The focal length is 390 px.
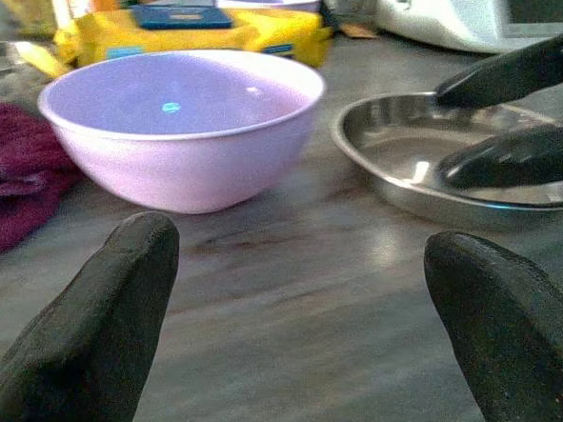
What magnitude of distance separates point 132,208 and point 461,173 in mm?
169

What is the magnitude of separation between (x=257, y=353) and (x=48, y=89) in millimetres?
157

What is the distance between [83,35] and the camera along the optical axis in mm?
304

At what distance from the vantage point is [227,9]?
396mm

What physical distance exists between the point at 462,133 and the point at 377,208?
112 millimetres

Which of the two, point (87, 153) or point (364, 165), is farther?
point (364, 165)

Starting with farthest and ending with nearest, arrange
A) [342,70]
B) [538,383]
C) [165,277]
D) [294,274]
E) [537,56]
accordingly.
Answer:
[342,70] → [537,56] → [294,274] → [165,277] → [538,383]

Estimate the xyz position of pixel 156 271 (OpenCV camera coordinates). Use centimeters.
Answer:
(-2.7, 1.3, 8.2)

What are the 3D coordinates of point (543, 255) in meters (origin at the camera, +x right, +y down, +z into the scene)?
(0.127, 0.022, 0.186)

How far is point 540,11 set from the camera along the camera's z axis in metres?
0.47

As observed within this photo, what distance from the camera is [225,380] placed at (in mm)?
129

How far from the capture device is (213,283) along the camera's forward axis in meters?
0.17

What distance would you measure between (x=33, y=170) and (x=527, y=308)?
0.21 m

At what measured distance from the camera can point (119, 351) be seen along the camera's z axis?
6.6cm

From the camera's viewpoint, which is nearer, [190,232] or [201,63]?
[190,232]

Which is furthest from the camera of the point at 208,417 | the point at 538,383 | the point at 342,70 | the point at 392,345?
the point at 342,70

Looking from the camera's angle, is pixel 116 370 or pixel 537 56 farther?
pixel 537 56

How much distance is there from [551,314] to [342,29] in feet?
2.02

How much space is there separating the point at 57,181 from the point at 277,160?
122 millimetres

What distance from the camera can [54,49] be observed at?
348 millimetres

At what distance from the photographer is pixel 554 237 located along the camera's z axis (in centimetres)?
19.5

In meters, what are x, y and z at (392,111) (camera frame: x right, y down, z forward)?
(0.080, -0.072, 0.279)

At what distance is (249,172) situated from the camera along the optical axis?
0.17 metres
